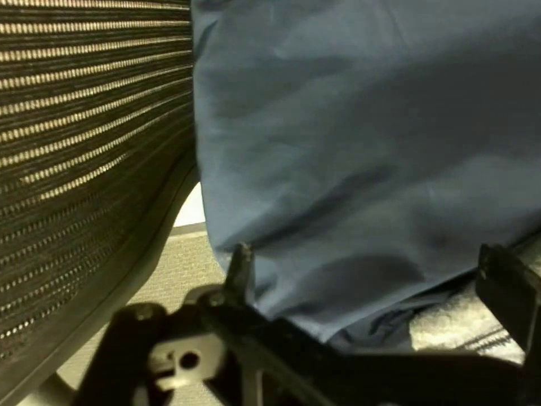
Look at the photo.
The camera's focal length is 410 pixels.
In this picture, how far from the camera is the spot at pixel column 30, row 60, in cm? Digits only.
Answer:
17.8
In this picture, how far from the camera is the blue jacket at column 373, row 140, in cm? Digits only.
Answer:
19.7
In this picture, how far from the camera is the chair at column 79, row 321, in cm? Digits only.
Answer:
20.7
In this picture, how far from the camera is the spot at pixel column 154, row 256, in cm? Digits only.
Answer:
25.0
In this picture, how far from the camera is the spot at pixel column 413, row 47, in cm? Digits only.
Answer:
19.2
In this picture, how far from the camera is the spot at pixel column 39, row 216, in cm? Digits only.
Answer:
18.9
